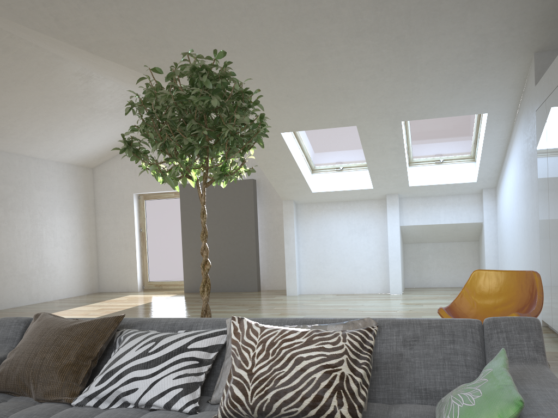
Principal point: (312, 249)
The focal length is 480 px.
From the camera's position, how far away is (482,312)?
3.72 m

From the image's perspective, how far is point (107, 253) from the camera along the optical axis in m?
10.7

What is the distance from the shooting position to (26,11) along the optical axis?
15.8 ft

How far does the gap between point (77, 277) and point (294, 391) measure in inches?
390

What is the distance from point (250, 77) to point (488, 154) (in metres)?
3.55

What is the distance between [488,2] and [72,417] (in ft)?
15.3

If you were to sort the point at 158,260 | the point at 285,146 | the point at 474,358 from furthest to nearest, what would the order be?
1. the point at 158,260
2. the point at 285,146
3. the point at 474,358

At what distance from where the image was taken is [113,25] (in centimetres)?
493

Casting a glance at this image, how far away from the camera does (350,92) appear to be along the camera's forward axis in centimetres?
576

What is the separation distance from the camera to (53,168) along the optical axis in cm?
964

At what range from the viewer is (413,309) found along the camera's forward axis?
6.52 meters

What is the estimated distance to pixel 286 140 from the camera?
6915 millimetres

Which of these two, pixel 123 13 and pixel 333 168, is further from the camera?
pixel 333 168

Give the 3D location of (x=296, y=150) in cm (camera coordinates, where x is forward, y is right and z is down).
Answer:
(741, -24, -151)

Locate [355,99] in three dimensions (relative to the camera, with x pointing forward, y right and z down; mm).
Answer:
(5867, 516, -1819)

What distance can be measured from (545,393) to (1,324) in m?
2.42

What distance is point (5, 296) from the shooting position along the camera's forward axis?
8.45 m

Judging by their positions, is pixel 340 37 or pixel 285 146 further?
pixel 285 146

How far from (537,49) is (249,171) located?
3851 millimetres

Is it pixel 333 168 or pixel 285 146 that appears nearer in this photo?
pixel 285 146

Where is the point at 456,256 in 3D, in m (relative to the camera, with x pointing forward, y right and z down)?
(8.98, 2.68, 0.14)

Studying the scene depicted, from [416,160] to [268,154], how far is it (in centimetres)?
243

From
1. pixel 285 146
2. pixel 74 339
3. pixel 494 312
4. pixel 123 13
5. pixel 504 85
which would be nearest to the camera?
pixel 74 339
